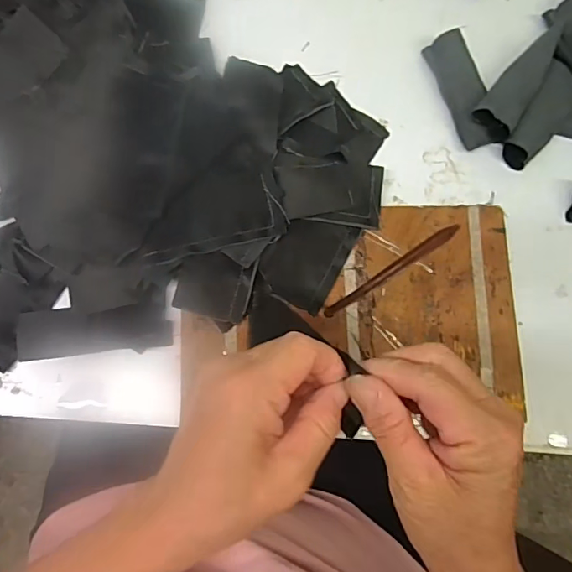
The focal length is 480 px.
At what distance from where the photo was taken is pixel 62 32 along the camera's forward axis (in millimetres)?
388

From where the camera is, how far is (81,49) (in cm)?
38.9

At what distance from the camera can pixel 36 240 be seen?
355mm

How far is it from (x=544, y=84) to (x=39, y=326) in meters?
0.47

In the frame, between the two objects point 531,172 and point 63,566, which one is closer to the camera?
point 63,566

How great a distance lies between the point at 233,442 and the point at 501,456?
4.39 inches

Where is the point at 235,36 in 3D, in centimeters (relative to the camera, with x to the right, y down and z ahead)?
(-4.8, -23.2, 42.9)

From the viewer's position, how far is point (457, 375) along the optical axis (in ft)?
0.78

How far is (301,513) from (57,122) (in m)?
0.37

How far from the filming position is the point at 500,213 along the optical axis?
42.1 centimetres

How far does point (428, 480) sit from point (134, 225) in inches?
10.02

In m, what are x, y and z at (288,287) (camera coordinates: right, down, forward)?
(0.001, 0.000, 0.381)

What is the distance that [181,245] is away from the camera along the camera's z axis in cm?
35.3

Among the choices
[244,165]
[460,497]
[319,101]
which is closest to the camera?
[460,497]

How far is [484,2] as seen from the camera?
0.46m

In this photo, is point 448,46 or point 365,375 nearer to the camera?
point 365,375

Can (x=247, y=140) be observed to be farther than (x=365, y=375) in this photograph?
Yes

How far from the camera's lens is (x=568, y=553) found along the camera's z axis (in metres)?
1.15

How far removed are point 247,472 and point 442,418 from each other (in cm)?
8.9

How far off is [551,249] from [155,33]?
1.321 ft

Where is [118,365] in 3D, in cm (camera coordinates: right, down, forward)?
(-13.1, 6.1, 36.5)

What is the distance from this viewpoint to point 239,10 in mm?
434

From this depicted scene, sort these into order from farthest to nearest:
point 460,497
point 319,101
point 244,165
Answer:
point 319,101, point 244,165, point 460,497
